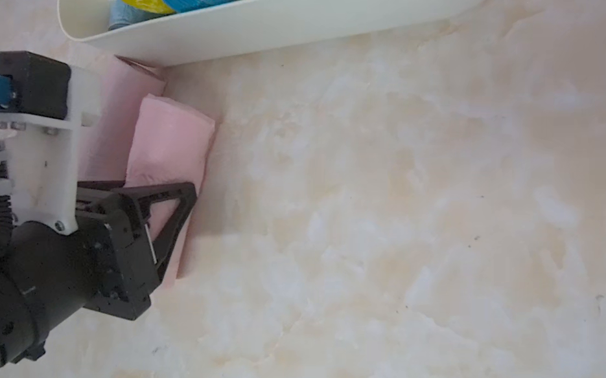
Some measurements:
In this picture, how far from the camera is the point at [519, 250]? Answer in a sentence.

The point at [519, 250] appears at a camera distance of 235 millimeters.

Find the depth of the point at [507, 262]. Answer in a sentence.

The distance between the camera and the point at [507, 262] comes out to 237 millimeters.

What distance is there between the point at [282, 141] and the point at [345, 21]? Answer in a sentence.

The distance of the point at [282, 141] from the point at [345, 21] is about 98 millimeters.

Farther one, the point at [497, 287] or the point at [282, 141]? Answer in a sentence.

Of the two, the point at [497, 287] and the point at [282, 141], the farther is the point at [282, 141].

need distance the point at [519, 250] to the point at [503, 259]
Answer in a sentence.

The Euclidean distance from the point at [519, 250] to the point at [503, 259] measures 10 millimeters.

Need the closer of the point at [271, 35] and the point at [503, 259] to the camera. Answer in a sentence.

Of the point at [503, 259] and the point at [271, 35], the one nearer the lens is the point at [503, 259].

